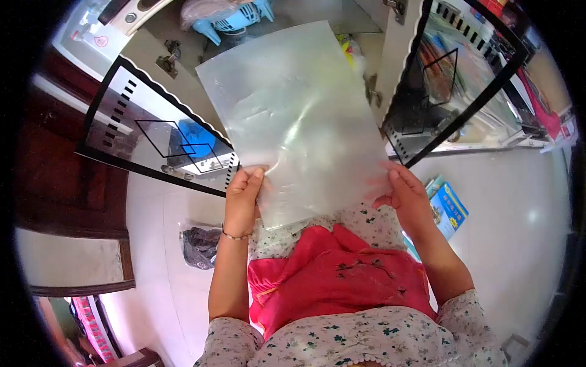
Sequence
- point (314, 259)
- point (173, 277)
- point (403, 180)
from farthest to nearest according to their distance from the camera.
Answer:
point (173, 277) > point (314, 259) > point (403, 180)

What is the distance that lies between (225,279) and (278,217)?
151 mm

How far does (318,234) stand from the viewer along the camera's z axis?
1.501 feet

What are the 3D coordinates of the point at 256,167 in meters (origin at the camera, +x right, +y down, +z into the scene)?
(-0.069, -0.033, 0.302)

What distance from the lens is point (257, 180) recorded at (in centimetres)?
30.4

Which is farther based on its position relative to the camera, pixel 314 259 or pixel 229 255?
pixel 314 259

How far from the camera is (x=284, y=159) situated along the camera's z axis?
0.299 metres

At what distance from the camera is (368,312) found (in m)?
0.206

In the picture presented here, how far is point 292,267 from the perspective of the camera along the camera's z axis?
377mm

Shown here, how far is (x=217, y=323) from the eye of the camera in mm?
244

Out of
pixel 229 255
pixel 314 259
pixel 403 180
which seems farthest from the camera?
pixel 314 259

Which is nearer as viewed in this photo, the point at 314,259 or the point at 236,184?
the point at 236,184

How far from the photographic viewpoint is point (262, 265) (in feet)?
1.271

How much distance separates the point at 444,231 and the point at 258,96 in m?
0.883

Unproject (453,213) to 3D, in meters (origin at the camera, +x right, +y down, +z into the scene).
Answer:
(0.724, 0.119, 0.645)

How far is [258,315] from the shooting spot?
39.0 cm

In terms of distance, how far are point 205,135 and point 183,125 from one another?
0.098m

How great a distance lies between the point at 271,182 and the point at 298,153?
0.065 metres

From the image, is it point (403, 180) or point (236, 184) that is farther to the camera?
point (236, 184)

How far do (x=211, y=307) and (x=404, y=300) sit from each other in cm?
35.2

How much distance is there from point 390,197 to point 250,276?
34.8 centimetres

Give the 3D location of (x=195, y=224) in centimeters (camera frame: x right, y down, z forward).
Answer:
(-57.5, 19.9, 91.5)

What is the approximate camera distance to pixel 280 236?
0.395 meters
